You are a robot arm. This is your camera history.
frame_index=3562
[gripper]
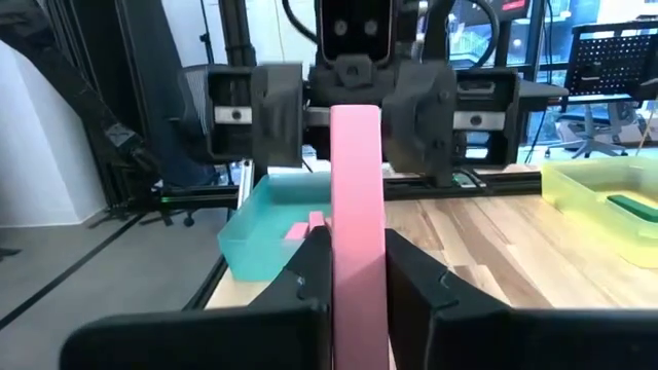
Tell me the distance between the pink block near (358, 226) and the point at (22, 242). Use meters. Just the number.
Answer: 3.44
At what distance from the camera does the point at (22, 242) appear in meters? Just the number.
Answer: 2.52
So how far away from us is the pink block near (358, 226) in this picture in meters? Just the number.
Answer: 0.09
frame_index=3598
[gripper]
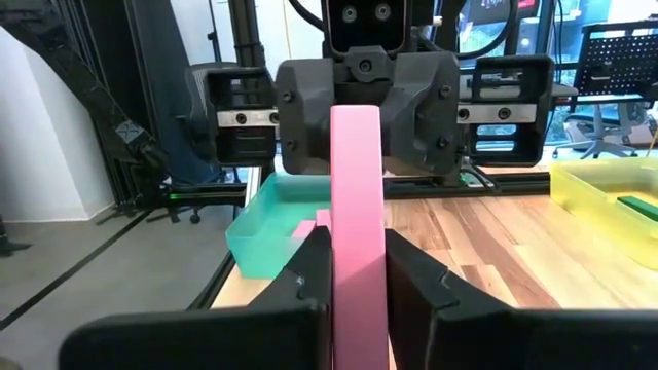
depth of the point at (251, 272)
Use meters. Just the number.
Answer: 0.45
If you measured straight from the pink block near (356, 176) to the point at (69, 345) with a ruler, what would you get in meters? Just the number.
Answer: 0.07
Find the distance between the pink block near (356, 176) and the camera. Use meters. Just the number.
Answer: 0.09
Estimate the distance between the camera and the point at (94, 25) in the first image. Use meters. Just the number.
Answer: 2.29
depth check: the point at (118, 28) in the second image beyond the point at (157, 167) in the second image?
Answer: yes
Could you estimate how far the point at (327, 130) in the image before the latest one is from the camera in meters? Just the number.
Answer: 0.20
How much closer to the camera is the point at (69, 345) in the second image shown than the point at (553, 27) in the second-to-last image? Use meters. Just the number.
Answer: 3.14
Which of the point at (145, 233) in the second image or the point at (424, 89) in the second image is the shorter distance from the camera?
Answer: point at (424, 89) in the second image
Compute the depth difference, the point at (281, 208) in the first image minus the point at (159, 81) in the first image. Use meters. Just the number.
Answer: -1.77
